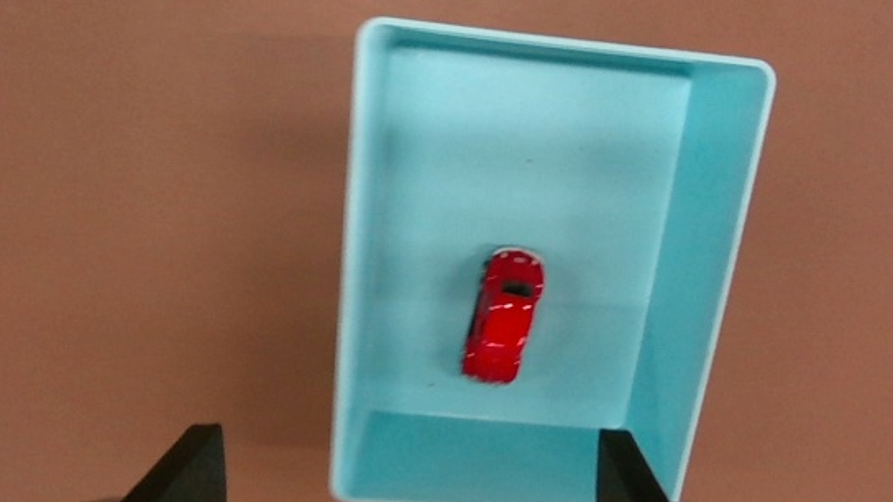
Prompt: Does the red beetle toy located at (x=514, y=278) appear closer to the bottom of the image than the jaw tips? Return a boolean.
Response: False.

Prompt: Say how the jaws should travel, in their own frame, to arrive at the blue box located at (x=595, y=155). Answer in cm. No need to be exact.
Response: Right 12 cm, up 7 cm, forward 32 cm.

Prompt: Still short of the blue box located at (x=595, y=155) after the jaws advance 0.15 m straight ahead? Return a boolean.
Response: True

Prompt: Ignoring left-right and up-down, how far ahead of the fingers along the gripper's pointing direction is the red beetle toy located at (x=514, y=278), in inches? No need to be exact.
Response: ~11 in.

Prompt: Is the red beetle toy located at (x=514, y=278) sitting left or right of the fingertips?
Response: Right.

